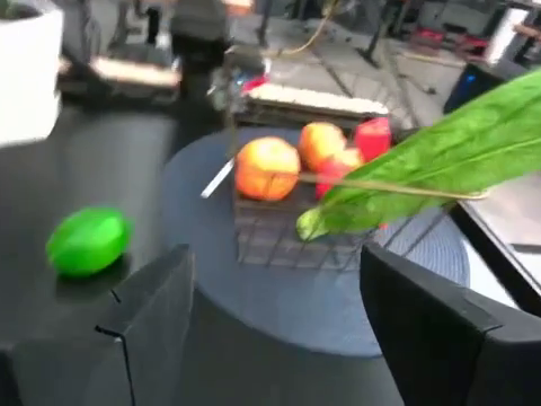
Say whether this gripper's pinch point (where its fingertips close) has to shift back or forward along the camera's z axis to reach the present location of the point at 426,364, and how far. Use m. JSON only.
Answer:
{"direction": "back", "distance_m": 0.034}

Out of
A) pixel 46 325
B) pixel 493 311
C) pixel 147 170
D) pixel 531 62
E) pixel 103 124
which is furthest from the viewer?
pixel 531 62

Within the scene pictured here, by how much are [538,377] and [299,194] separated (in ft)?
1.33

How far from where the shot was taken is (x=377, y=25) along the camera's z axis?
4172 mm

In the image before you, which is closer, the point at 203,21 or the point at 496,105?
the point at 496,105

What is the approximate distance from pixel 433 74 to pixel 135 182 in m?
4.31

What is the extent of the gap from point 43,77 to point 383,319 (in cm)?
44.4

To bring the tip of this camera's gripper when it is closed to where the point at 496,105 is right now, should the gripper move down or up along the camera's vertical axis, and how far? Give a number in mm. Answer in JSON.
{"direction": "up", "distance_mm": 87}

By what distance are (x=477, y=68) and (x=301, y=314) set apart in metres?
3.44

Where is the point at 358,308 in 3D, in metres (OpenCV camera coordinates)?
(0.080, 0.095, 0.337)

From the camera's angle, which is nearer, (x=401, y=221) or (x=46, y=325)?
(x=46, y=325)

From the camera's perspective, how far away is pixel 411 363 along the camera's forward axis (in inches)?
3.16

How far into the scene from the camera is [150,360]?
0.07 meters

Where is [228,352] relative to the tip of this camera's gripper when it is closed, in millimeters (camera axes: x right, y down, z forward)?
(-37, 95, 166)

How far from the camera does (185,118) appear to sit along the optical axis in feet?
1.80

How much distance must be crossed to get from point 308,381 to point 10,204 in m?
0.31

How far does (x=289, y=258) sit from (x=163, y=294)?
0.30m

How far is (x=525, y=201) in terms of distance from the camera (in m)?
2.43

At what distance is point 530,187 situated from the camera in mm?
2585

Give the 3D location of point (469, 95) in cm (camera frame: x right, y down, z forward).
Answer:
(167.5, -90.9, 315.1)

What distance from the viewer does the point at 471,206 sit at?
506mm

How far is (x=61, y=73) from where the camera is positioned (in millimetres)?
521

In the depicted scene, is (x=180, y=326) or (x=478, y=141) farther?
(x=478, y=141)

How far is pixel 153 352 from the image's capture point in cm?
6.9

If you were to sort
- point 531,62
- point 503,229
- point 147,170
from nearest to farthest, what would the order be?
point 147,170 < point 503,229 < point 531,62

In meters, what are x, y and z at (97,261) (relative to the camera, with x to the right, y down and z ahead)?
(-0.139, 0.046, 0.285)

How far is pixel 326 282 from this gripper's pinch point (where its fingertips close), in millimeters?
255
